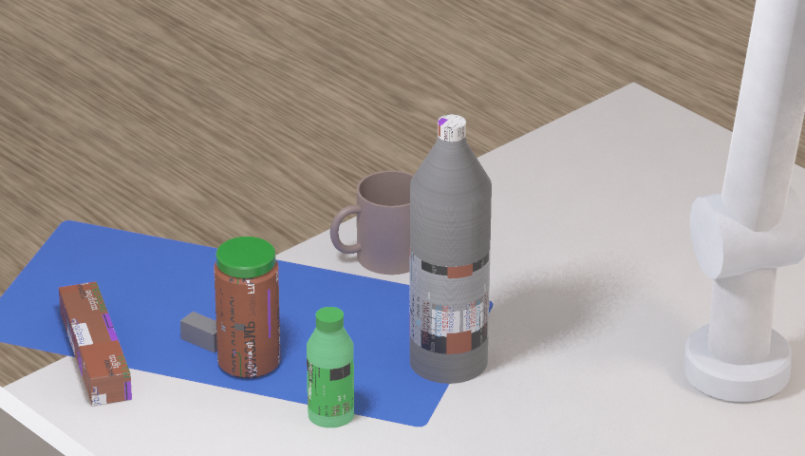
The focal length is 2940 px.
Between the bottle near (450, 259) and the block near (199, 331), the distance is 0.32 meters.
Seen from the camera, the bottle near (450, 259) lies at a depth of 3.17 meters.
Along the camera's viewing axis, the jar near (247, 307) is 3.21 meters out.
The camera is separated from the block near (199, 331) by 3.30 meters.
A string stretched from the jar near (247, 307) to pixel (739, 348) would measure 0.54 meters.
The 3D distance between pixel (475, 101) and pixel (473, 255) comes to 2.18 meters.
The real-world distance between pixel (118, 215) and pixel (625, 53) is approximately 1.07 meters.
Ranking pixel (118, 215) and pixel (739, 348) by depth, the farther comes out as pixel (118, 215).
